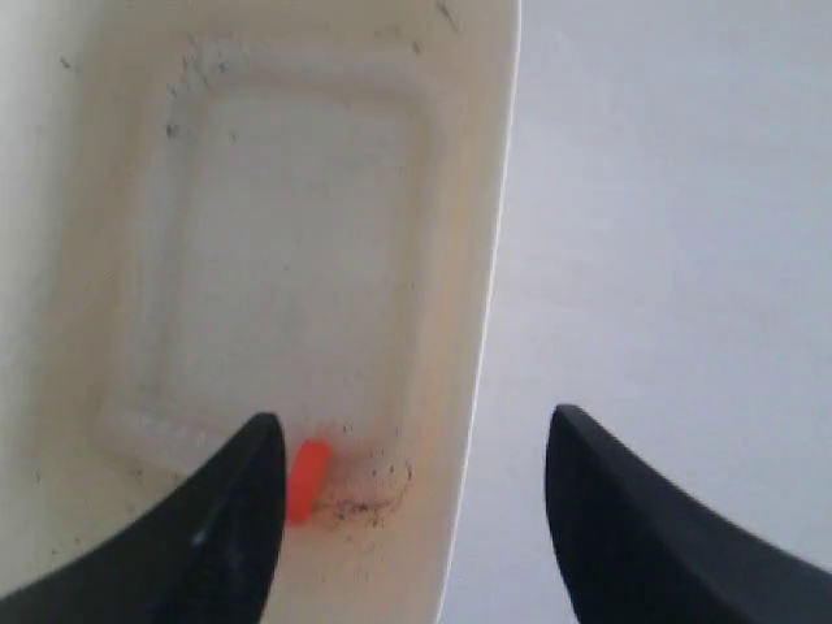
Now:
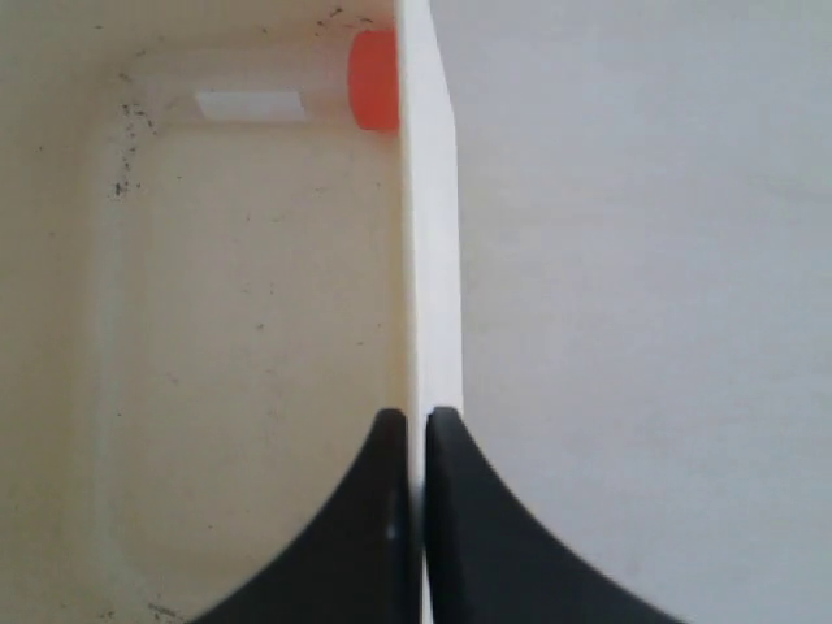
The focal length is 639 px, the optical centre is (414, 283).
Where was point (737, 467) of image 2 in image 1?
hidden
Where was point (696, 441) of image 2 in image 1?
hidden
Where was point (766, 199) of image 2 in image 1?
[752, 325]
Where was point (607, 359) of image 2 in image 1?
hidden
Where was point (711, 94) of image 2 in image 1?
[726, 217]
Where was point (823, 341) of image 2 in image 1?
[773, 461]
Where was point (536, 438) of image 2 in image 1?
[499, 503]
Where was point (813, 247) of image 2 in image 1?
[782, 377]
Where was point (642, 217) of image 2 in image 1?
[641, 316]
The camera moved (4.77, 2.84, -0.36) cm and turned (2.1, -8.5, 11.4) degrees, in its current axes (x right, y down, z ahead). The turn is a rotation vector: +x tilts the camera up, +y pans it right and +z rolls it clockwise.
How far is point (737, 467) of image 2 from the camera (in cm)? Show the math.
In image 1: hidden, so can't triangulate
Depth by eye ~ 26.4 cm
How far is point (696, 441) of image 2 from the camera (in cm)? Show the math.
In image 1: hidden, so can't triangulate
Depth by eye ~ 26.7 cm
